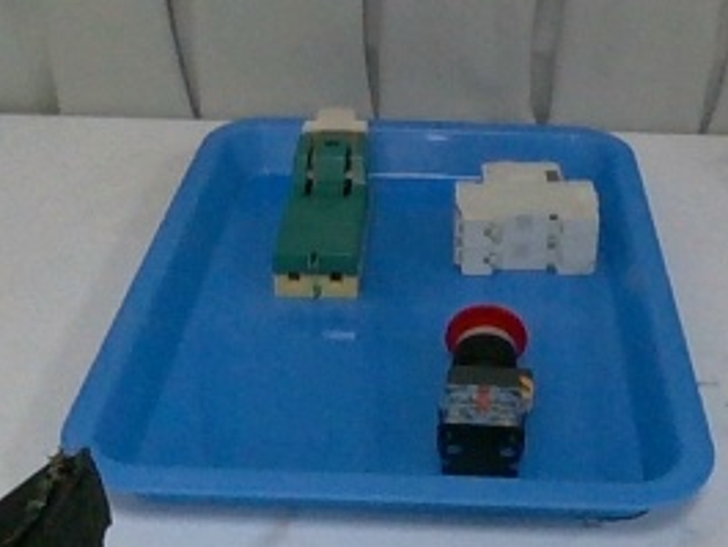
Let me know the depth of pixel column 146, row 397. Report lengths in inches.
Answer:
Depth: 20 in.
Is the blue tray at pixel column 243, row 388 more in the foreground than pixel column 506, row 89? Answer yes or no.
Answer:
Yes
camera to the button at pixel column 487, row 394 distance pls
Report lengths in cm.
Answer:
Approximately 46 cm.
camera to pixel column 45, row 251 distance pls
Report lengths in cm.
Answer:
Roughly 63 cm from the viewpoint.
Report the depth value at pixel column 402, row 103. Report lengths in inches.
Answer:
That's 29 in.
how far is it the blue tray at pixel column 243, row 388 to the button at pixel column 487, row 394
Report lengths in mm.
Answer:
I'd say 125 mm.
